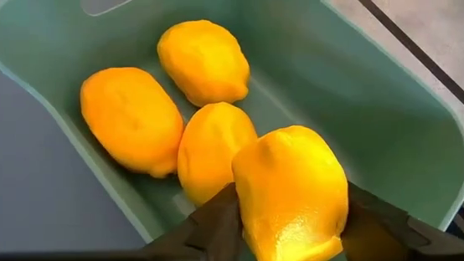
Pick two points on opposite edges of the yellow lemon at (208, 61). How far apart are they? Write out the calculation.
Real size ≈ 4.5 cm
Opposite edges: (174, 79), (239, 46)
Apparent size = √((239 - 174)² + (79 - 46)²) = 73 px
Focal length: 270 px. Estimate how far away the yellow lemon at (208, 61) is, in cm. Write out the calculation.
Depth = focal length × real size / apparent size = 270 × 4.5 / 73 = 16.6 cm
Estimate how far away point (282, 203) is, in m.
0.082
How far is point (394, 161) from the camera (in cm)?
15.5
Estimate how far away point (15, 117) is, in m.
0.174
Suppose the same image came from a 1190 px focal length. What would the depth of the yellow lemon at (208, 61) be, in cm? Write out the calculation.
Depth = focal length × real size / apparent size = 1190 × 4.5 / 73 = 73.4 cm
